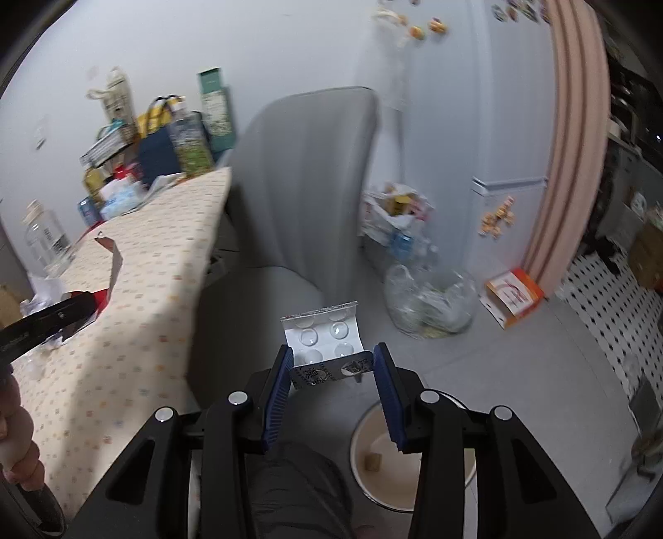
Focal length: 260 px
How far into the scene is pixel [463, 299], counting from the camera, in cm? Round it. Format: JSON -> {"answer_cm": 79}
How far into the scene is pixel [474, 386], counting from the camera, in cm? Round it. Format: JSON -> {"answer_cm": 78}
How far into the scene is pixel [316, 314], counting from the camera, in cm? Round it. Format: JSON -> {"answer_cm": 13}
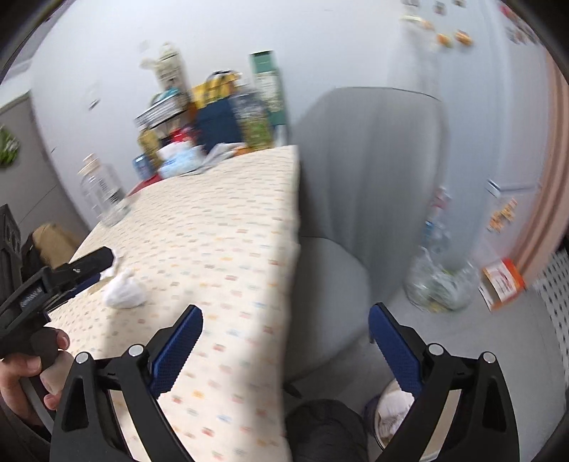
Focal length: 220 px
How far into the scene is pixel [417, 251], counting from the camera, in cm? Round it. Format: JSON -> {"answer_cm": 34}
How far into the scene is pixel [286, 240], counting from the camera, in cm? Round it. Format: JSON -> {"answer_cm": 31}
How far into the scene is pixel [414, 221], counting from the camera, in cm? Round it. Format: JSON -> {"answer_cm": 31}
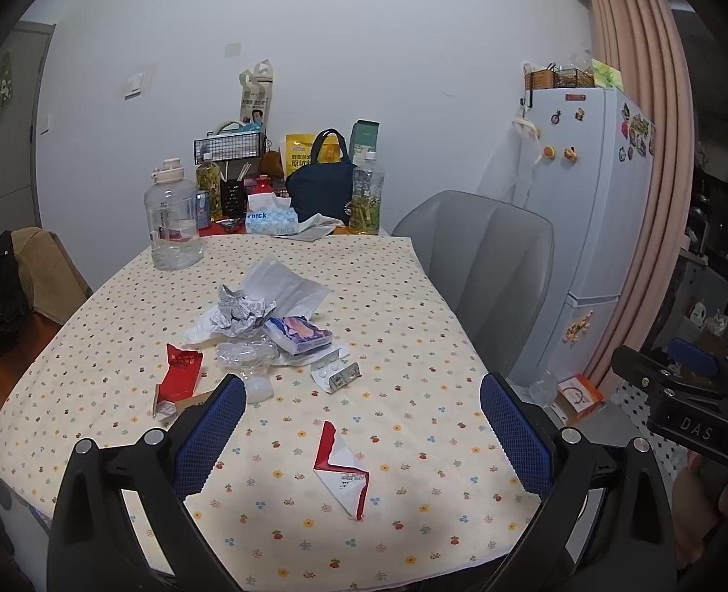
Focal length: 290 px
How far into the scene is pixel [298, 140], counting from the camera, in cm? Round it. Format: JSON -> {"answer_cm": 87}
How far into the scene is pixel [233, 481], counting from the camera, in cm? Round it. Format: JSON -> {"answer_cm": 19}
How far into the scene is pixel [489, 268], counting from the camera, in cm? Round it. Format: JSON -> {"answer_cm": 70}
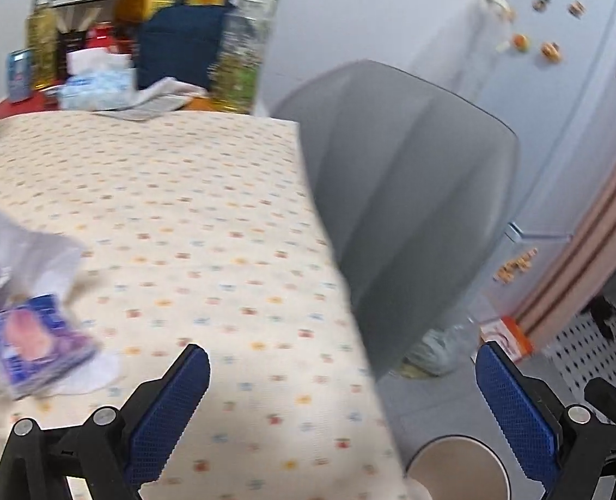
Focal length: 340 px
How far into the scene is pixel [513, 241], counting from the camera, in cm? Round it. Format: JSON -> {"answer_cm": 89}
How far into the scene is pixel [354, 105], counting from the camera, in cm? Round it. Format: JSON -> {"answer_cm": 59}
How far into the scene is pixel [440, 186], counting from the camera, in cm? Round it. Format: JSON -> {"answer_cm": 51}
